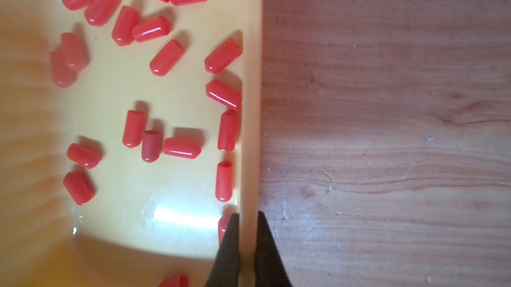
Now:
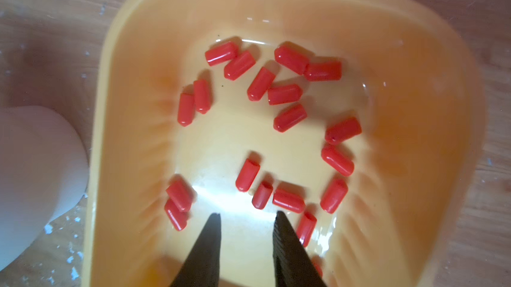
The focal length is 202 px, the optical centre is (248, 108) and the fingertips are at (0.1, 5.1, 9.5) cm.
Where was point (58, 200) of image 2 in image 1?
out of view
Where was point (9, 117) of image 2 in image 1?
out of view
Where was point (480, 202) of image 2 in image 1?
[287, 212]
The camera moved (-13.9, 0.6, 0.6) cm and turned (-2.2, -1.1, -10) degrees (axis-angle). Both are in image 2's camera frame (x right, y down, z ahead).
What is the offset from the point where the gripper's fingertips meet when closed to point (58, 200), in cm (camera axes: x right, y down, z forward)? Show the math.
Match in image 1: out of view, so can't triangulate
Depth ≈ 16.5 cm
Right of the camera ≈ -15.5 cm
Down from the camera ≈ 7.1 cm
From the fingertips = (right, down, depth) - fingertips = (-15.5, 7.1, 16.5) - (0.1, 5.1, 9.5) = (-15.6, 2.0, 7.0) cm
Between the fingers? no
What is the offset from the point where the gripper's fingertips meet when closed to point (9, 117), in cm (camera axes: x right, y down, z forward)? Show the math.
Match in image 1: out of view, so can't triangulate
Depth ≈ 15.2 cm
Right of the camera = (x - centre x) × depth / focal length = (9 - 248) × 15.2 / 202 = -18.0 cm
Down from the camera = (y - centre y) × depth / focal length = (117 - 108) × 15.2 / 202 = 0.7 cm
From the fingertips = (right, down, depth) - fingertips = (-18.0, 0.7, 15.2) - (0.1, 5.1, 9.5) = (-18.1, -4.4, 5.7) cm
Between the fingers? no
